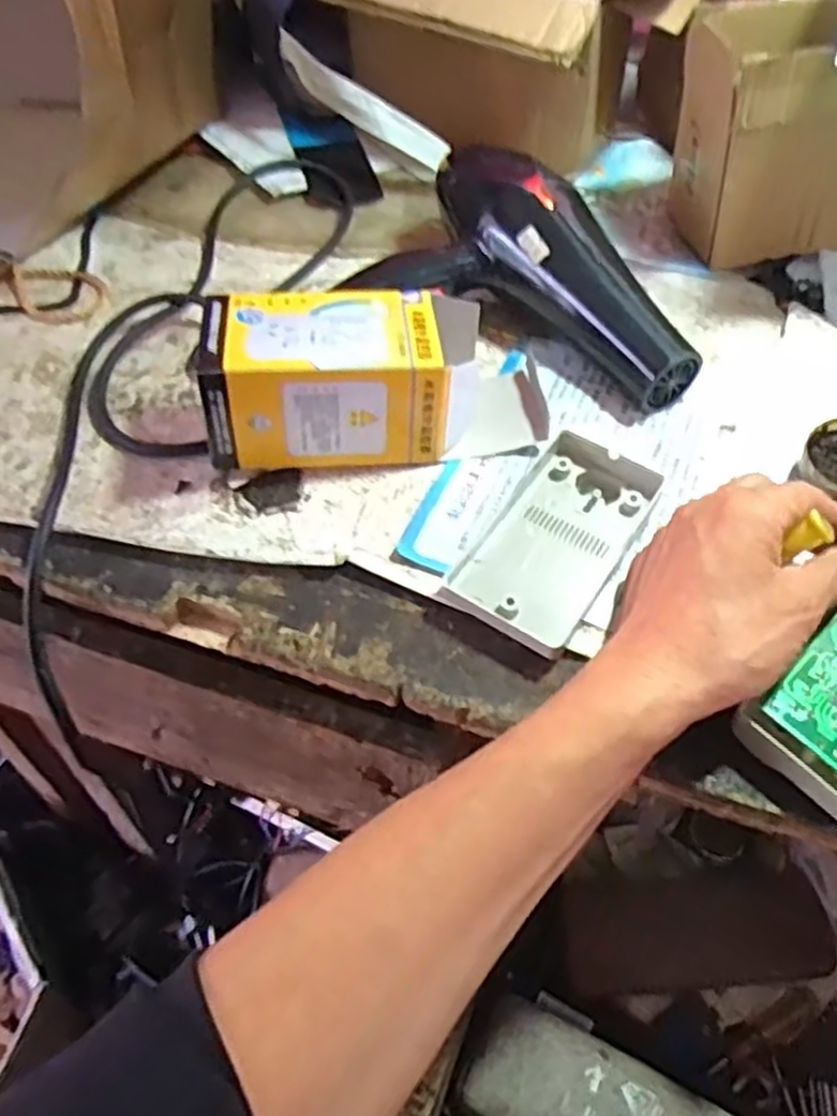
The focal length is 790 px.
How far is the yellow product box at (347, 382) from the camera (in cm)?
43.6
